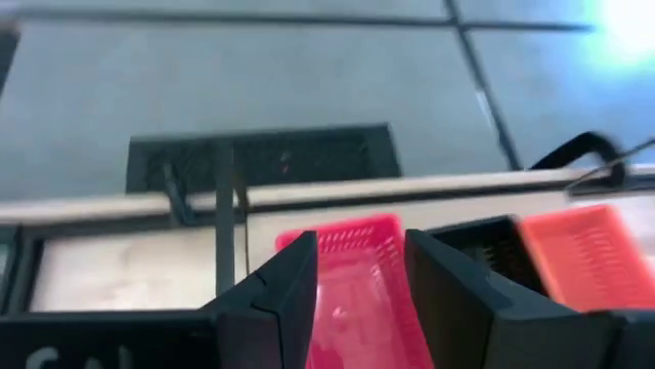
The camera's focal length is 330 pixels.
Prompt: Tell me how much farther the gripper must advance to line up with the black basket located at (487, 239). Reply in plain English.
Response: About 0.207 m, forward only.

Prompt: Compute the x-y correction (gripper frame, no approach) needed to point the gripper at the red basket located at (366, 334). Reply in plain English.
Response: To center the red basket located at (366, 334) on the tool axis, the gripper moves 0.024 m to the right and 0.184 m down.

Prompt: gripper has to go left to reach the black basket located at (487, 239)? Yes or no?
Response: No

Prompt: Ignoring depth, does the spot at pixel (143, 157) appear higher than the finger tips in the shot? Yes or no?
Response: Yes.

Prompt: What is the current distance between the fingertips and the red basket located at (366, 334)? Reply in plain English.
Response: My estimate: 0.241 m.

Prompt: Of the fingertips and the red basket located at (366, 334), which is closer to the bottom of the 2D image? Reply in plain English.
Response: The red basket located at (366, 334) is nearer the bottom of the 2D image than the fingertips.

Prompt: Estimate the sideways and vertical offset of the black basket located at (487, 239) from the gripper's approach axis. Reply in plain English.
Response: It's 0.152 m to the right and 0.111 m down in the gripper's frame.

